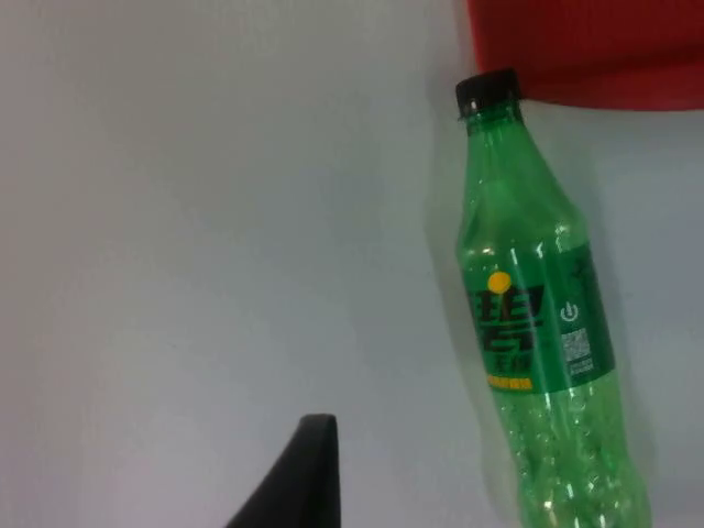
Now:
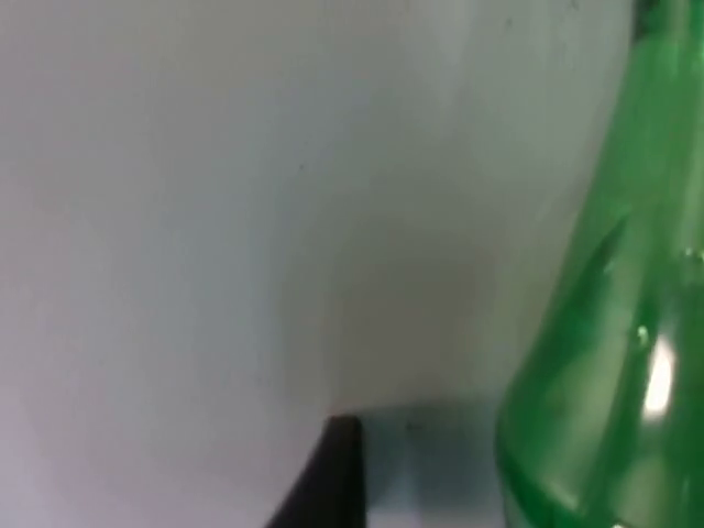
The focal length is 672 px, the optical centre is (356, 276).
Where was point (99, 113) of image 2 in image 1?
[333, 184]
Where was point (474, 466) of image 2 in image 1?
[455, 280]
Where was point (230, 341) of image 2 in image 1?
[373, 246]
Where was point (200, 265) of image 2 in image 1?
[362, 223]
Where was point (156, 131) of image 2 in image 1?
[348, 186]
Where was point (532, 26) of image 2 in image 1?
[446, 143]
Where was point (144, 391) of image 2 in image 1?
[349, 265]
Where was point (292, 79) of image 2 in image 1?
[382, 167]
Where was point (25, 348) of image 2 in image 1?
[315, 254]
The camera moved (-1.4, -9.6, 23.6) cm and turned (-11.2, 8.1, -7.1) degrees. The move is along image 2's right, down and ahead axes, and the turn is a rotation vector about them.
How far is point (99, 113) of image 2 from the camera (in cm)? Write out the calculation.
Same point in image 1: (333, 184)
Lens distortion: small
With the camera's turn undone = (333, 184) rotated by (11.2, -8.1, 7.1) degrees = (254, 34)
Parallax in x = 254 − 99 = 155 px
Pixels from centre = 254 − 356 = -102 px
Depth = (focal length × move right − pixels from centre × move ahead) / parallax = (672 × (-1.4) − (-102) × 23.6) / 155 = (-940.8 − (-2407.2)) / 155 = 1466.4 / 155 = 9.5 cm
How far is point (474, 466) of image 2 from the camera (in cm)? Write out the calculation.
Same point in image 1: (455, 280)
Lens distortion: small
With the camera's turn undone = (455, 280) rotated by (11.2, -8.1, 7.1) degrees = (367, 154)
Parallax in y = 154 − 466 = -312 px
Pixels from centre = 154 − 276 = -122 px
Depth = (focal length × move down − pixels from centre × move ahead) / parallax = (672 × (-9.6) − (-122) × 23.6) / (-312) = (-6451.2 − (-2879.2)) / (-312) = -3572 / (-312) = 11.4 cm
